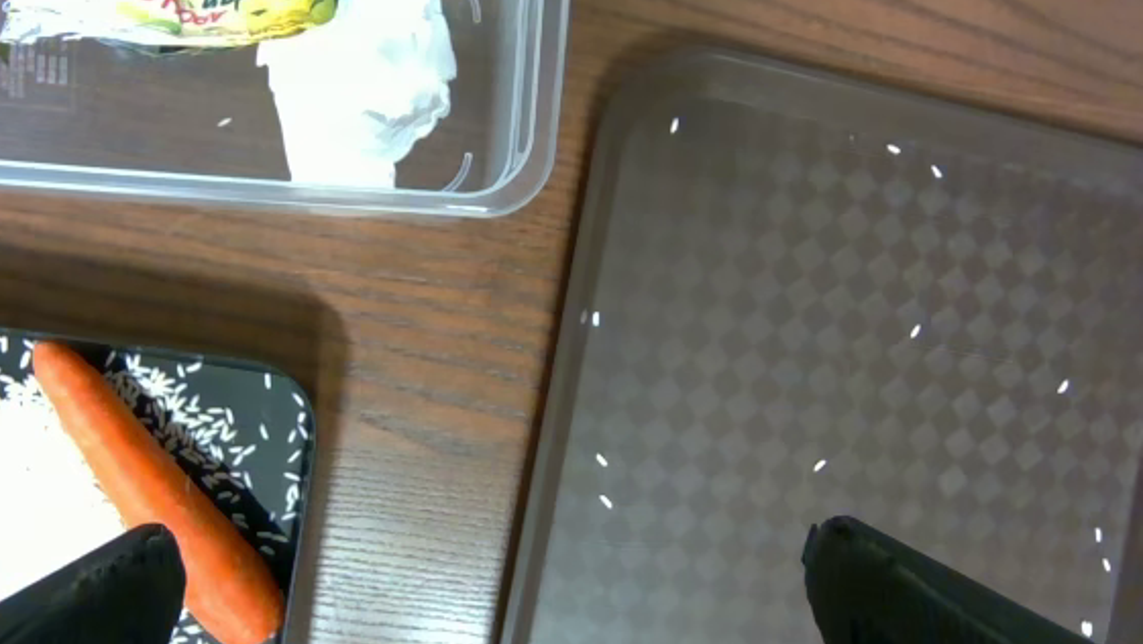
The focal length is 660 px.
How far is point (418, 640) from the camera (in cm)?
28.1
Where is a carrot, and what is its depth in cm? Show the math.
Pixel: (231, 598)
Edge pixels: (47, 342), (266, 639)
Size in the image = sqrt((266 - 47)**2 + (639 - 342)**2) = 369 px
Actual size ~ 13.9 cm
Distance = focal length * actual size / size in the image = 660 * 13.9 / 369 = 24.9 cm
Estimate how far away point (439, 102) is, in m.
0.258
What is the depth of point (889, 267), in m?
0.292
